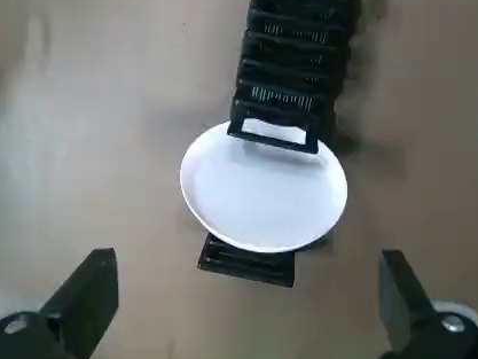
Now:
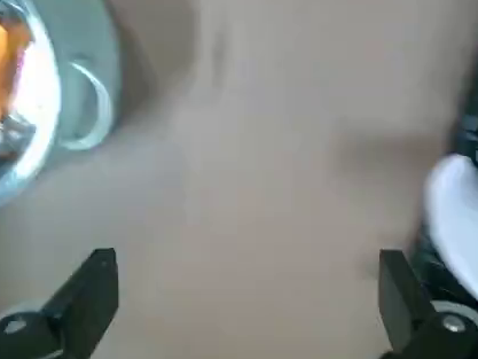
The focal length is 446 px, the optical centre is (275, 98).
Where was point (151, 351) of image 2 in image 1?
[17, 301]
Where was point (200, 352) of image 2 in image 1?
hidden
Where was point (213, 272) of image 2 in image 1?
[60, 229]
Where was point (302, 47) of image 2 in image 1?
[108, 39]
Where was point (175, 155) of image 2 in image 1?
[19, 131]
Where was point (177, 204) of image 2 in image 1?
[24, 173]
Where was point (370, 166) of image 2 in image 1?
[174, 135]
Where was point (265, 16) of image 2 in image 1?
[76, 15]
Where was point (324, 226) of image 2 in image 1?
[144, 187]
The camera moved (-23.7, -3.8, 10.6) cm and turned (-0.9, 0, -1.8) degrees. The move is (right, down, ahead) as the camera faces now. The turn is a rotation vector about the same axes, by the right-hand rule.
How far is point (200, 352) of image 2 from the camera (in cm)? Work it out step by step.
Same point in image 1: hidden, so can't triangulate
Depth by eye ≈ 55.0 cm
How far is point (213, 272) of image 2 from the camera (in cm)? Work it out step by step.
Same point in image 1: (60, 229)
Lens distortion: small
Corrected for the turn = (60, 229) rotated by (0.9, 0, 1.8) degrees = (57, 215)
Parallax in x = 57 − 213 = -156 px
Pixels from centre = 57 − 275 = -218 px
Depth = (focal length × move right − pixels from centre × move ahead) ÷ parallax = (446 × (-23.7) − (-218) × 10.6) ÷ (-156) = (-10570.2 − (-2310.8)) ÷ (-156) = -8259.4 ÷ (-156) = 52.9 cm
